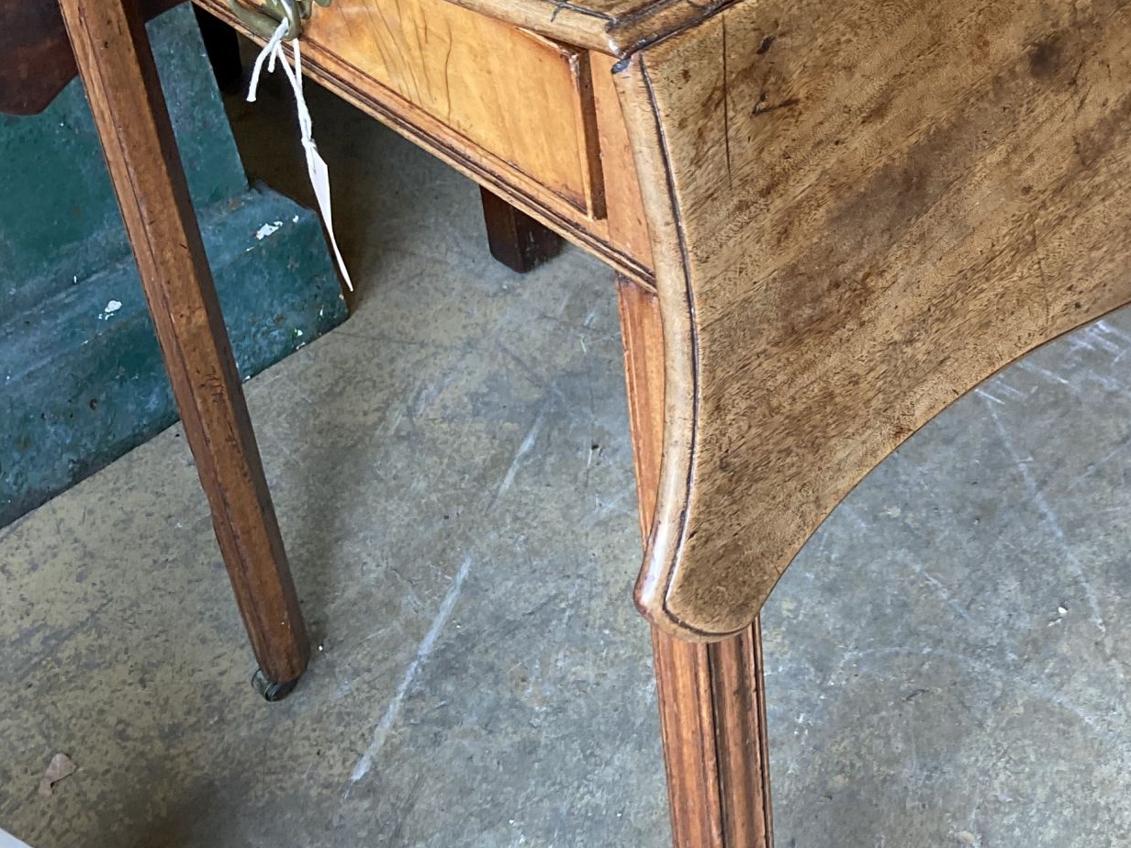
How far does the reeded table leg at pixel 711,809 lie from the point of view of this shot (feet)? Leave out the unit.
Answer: 5.8
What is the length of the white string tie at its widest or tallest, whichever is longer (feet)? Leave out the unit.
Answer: 0.5
